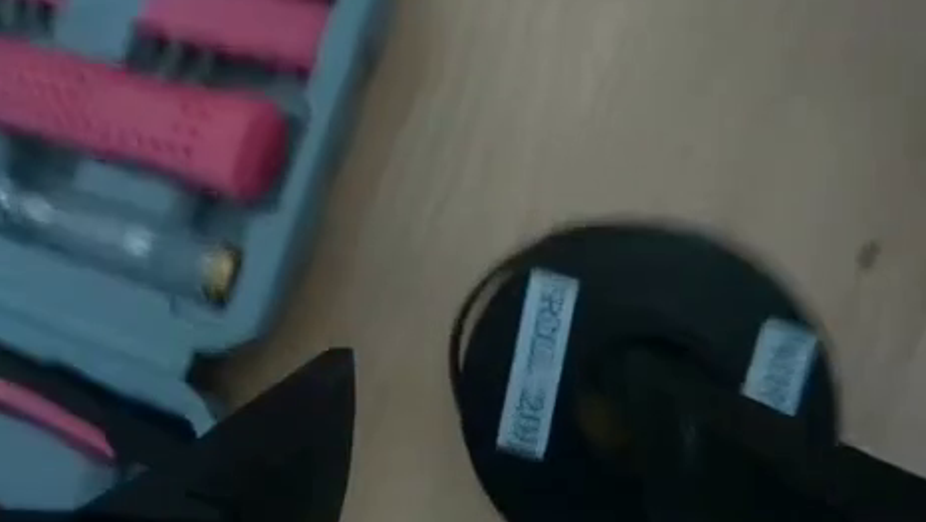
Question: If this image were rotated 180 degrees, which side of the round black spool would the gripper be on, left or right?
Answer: right

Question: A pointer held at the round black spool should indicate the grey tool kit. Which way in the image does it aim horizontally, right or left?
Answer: left

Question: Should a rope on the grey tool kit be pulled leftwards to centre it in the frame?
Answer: no

